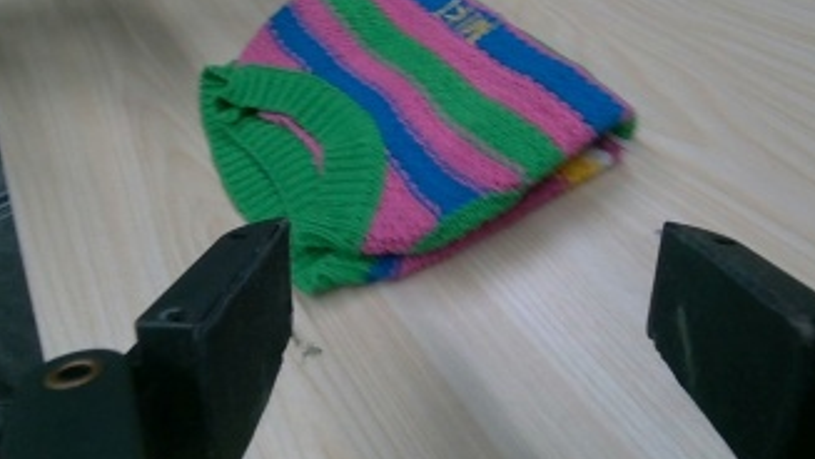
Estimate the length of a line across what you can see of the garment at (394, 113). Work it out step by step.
Physical span: about 13.1 cm
Edges: (236, 202), (529, 38)
Span in the image = sqrt((529 - 236)^2 + (202 - 38)^2) = 336 px
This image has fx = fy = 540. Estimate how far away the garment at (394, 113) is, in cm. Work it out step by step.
Depth = focal length * physical span / span in the image = 540 * 13.1 / 336 = 21.1 cm
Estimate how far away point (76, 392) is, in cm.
6.0
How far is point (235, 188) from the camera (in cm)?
21.8
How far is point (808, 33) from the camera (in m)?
0.233
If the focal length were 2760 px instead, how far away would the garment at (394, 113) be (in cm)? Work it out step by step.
Depth = focal length * physical span / span in the image = 2760 * 13.1 / 336 = 107.6 cm
